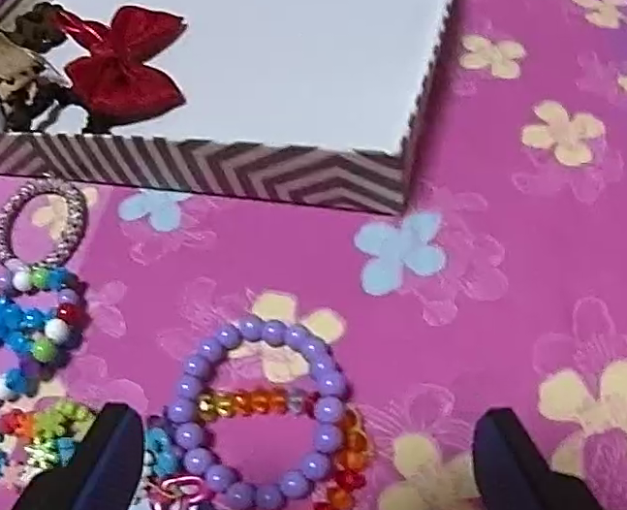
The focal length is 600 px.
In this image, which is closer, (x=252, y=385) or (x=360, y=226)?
(x=252, y=385)

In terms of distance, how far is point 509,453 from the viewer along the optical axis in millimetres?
96

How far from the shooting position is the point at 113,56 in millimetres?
312

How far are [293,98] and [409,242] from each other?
0.108m

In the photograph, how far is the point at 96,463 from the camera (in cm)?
9.0

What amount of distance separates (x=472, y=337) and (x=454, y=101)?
12.8 centimetres

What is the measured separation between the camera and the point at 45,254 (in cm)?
26.6

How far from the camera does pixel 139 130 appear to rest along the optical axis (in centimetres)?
30.3

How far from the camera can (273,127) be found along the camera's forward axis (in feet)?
0.937

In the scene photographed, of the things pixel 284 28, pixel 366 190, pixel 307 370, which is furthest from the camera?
pixel 284 28

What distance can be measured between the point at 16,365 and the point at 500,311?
0.200 metres

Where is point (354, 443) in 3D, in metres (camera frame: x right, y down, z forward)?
(0.013, 0.061, 0.185)

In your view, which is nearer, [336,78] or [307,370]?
[307,370]

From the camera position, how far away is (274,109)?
0.964 feet

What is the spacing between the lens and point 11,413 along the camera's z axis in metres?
0.210

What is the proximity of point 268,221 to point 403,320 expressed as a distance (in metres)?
0.075

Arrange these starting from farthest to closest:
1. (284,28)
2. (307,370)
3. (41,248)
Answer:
(284,28)
(41,248)
(307,370)

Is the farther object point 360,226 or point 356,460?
point 360,226

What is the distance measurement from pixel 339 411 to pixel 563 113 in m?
0.181

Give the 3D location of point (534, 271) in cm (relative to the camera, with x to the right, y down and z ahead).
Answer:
(8.5, 0.6, 21.7)

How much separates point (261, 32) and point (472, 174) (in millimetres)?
165

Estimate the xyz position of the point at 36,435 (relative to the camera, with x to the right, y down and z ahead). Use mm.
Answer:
(-104, 68, 199)

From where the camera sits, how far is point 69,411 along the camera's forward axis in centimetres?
20.3
